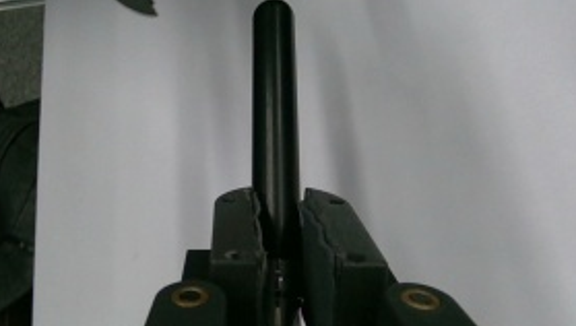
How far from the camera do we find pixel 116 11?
23.8 cm

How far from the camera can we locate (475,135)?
8.33 inches

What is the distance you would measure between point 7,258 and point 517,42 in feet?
0.958

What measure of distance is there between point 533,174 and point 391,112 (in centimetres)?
6.4

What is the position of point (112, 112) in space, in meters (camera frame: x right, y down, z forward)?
(-0.086, -0.025, 0.212)

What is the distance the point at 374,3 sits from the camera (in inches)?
9.53

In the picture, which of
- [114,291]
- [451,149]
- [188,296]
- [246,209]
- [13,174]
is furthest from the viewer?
[13,174]

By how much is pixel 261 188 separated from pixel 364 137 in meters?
0.120

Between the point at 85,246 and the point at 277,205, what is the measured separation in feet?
0.413

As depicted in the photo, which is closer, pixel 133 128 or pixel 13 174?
pixel 133 128

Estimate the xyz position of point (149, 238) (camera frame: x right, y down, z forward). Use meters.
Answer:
(-0.060, 0.032, 0.187)

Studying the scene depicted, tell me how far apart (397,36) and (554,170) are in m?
0.093

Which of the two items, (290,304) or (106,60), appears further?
(106,60)

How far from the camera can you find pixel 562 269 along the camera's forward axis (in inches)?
7.37

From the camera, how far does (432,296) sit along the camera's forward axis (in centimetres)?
7.0

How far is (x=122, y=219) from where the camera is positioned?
190 mm

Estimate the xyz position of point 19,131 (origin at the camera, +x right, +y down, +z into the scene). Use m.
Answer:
(-0.178, -0.022, 0.280)

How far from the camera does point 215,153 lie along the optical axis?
0.670ft

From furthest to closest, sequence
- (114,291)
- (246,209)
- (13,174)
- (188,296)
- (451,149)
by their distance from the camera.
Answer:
(13,174)
(451,149)
(114,291)
(246,209)
(188,296)

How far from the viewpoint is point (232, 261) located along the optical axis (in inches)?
2.80

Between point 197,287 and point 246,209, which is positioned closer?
point 197,287

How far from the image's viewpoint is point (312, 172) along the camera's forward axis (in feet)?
0.662

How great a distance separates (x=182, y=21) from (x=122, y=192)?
98mm
